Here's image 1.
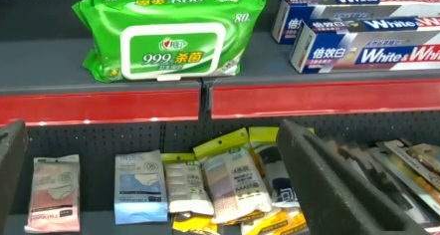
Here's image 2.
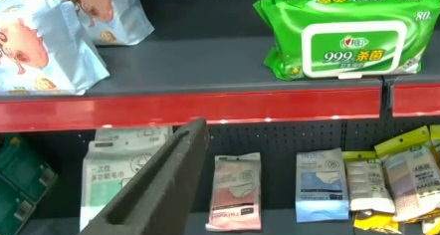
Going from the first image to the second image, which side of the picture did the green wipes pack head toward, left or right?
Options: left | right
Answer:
right
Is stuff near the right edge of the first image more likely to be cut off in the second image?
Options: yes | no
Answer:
yes
